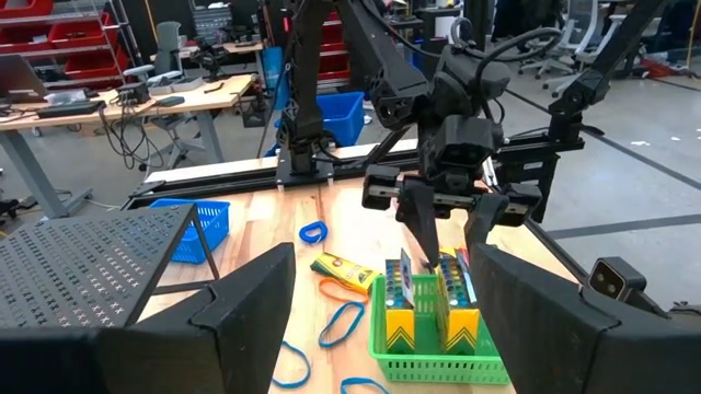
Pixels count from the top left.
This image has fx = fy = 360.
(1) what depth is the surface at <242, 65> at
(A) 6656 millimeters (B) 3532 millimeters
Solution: B
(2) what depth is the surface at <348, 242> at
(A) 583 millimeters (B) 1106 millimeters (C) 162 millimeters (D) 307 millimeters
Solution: A
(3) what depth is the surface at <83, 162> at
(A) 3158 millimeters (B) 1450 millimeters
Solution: A
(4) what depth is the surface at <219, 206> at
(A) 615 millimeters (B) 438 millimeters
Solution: A
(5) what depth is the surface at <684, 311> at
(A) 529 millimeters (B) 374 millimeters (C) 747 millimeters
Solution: B
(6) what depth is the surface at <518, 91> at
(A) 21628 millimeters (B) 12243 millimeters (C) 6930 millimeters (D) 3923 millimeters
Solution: D
